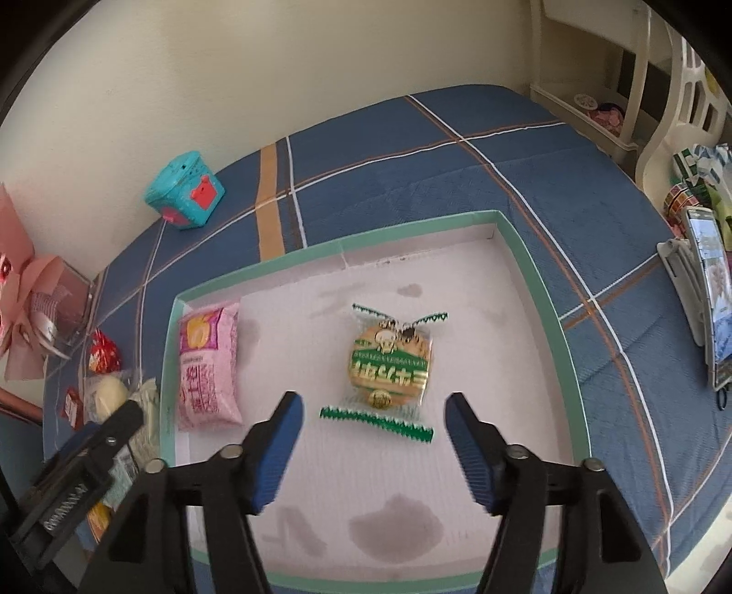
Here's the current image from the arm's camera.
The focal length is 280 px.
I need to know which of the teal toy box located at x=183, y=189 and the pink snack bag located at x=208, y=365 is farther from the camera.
The teal toy box.
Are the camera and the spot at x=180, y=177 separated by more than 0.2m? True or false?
True.
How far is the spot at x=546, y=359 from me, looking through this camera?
About 15.4cm.
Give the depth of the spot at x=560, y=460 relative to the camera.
About 13.0cm.
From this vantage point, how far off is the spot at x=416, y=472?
About 15.2cm.
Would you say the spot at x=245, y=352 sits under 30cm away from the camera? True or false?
True.
